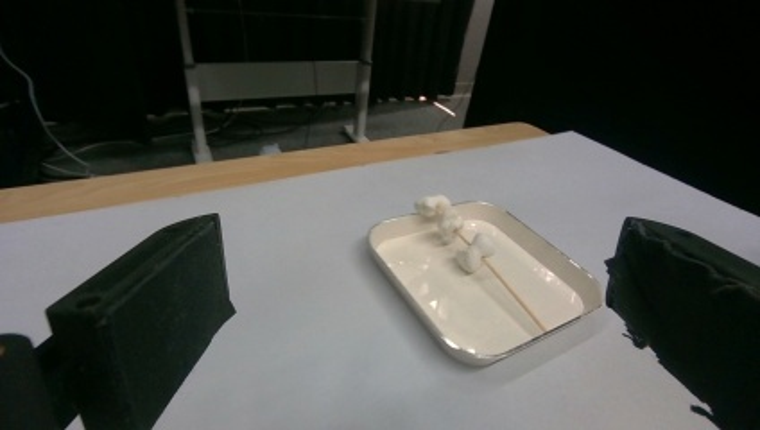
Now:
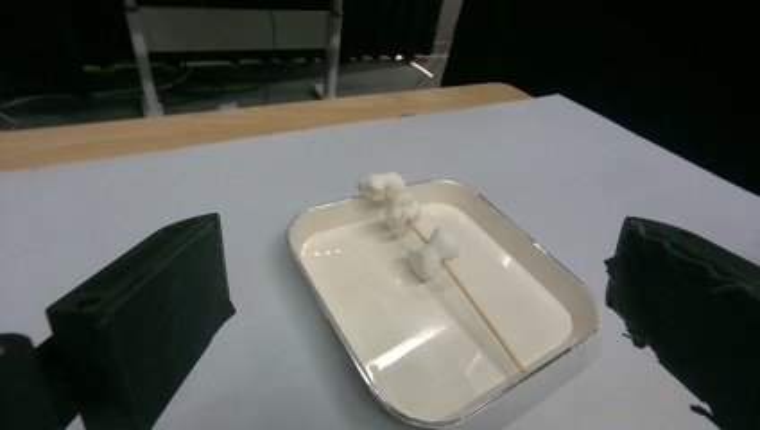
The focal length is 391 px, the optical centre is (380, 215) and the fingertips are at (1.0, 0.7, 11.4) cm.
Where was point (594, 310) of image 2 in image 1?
[598, 291]
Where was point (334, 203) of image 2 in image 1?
[398, 218]
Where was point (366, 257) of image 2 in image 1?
[424, 257]
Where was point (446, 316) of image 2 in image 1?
[488, 298]
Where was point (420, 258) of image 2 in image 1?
[466, 256]
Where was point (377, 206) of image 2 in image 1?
[429, 221]
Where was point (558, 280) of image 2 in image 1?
[572, 273]
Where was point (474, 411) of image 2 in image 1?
[510, 352]
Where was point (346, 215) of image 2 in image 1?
[407, 227]
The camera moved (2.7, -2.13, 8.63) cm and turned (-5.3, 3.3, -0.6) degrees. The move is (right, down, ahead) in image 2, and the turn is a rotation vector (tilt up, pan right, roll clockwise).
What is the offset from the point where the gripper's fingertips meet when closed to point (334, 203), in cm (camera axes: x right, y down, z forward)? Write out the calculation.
Same point in image 1: (398, 218)
Lens distortion: small
With the camera's turn undone = (398, 218) rotated by (5.3, -3.3, 0.6) degrees = (376, 182)
Parallax in x = 376 - 334 = 42 px
Pixels from centre = 376 - 380 = -4 px
Depth = (focal length × move right - pixels from centre × move ahead) / parallax = (391 × 2.7 - (-4) × 8.63) / 42 = (1055.7 - (-34.52)) / 42 = 1090.22 / 42 = 26.0 cm
Right of the camera = (x - centre x) × depth / focal length = (334 - 380) × 26.0 / 391 = -3.1 cm
Down from the camera = (y - centre y) × depth / focal length = (203 - 215) × 26.0 / 391 = -0.8 cm
Offset = (right, down, depth) - fingertips = (-3.1, -0.8, 26.0) - (1.0, 0.7, 11.4) = (-4.1, -1.5, 14.6) cm
Would closing now pinch that exact spot? no
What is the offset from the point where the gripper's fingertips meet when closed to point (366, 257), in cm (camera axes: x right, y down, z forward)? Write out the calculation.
Same point in image 1: (424, 257)
Lens distortion: small
With the camera's turn undone = (424, 257) rotated by (5.3, -3.3, 0.6) degrees = (401, 221)
Parallax in y = 221 - 257 = -36 px
Pixels from centre = 221 - 215 = 6 px
Depth = (focal length × move down - pixels from centre × move ahead) / parallax = (391 × (-2.13) - 6 × 8.63) / (-36) = (-832.83 - 51.78) / (-36) = -884.61 / (-36) = 24.6 cm
Right of the camera = (x - centre x) × depth / focal length = (366 - 380) × 24.6 / 391 = -0.9 cm
Down from the camera = (y - centre y) × depth / focal length = (257 - 215) × 24.6 / 391 = 2.6 cm
Offset = (right, down, depth) - fingertips = (-0.9, 2.6, 24.6) - (1.0, 0.7, 11.4) = (-1.9, 1.9, 13.2) cm
Would closing now pinch that exact spot? no
